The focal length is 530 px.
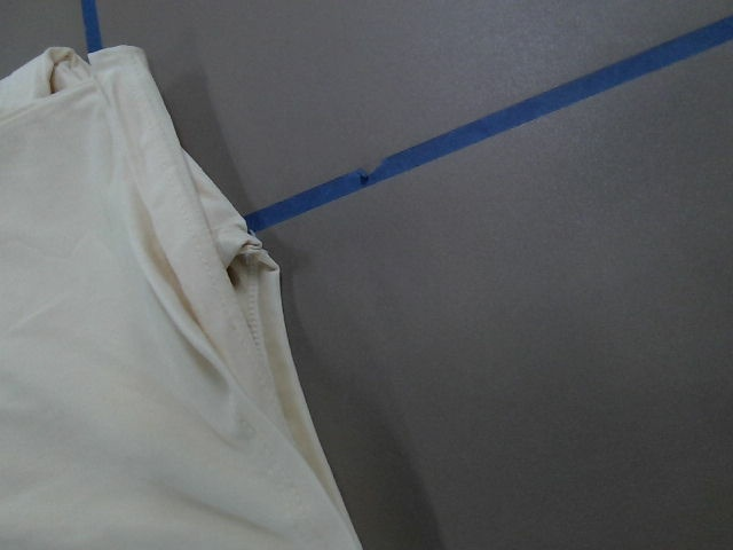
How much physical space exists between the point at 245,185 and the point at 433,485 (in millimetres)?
163

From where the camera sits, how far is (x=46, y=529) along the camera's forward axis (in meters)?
0.23

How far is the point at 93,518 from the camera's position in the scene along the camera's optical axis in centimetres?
22.9

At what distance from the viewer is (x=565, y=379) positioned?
0.20 metres

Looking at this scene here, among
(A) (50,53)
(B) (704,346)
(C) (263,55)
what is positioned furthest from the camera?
(A) (50,53)

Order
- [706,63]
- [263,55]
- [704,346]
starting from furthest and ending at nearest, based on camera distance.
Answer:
[263,55]
[706,63]
[704,346]

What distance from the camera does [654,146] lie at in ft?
0.69

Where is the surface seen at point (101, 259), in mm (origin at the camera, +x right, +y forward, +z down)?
(-137, 272, -7)

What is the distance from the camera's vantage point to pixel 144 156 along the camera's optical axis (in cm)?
25.9

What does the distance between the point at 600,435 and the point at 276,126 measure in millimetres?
200

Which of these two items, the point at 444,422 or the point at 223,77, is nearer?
the point at 444,422

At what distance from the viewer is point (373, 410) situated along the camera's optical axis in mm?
217

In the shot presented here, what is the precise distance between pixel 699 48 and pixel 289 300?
201 mm

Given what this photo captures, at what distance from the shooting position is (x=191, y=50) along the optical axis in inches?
11.54

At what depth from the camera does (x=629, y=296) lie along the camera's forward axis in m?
0.20

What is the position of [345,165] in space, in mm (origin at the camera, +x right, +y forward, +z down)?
(-11, 248, -51)

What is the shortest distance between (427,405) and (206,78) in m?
0.21

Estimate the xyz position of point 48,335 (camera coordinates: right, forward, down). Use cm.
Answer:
(-15.8, 26.1, 3.1)

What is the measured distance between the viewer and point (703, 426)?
7.25 inches

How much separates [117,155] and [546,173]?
0.21 metres

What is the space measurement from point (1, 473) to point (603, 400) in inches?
10.52

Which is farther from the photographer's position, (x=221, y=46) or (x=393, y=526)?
(x=221, y=46)
